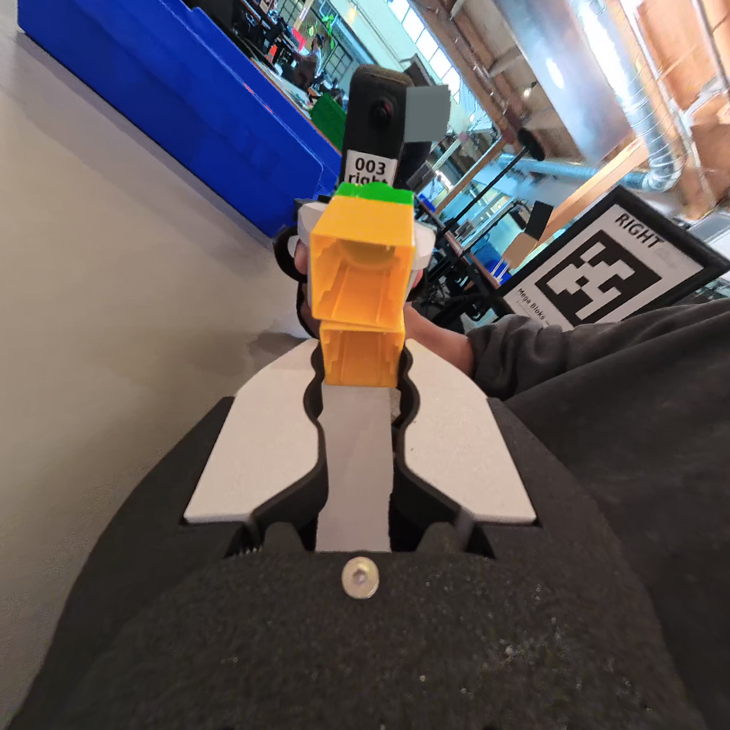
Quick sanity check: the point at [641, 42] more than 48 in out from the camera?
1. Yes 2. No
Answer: 1
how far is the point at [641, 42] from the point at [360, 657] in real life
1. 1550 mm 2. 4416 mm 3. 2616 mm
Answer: 2
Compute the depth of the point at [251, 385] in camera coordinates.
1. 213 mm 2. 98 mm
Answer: 2
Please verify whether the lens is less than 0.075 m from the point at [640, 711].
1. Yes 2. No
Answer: 1
